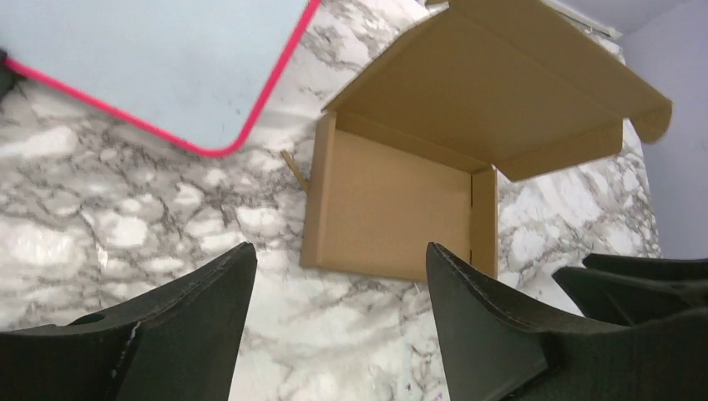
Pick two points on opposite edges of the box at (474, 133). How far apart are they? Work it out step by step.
Actual size ≈ 23.1 cm
Opposite edges: (315, 267), (588, 38)
Size in the image = √((588 - 315)² + (267 - 38)²) = 356 px
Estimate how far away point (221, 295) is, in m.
0.109
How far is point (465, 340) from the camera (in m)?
0.097
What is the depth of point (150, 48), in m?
0.204
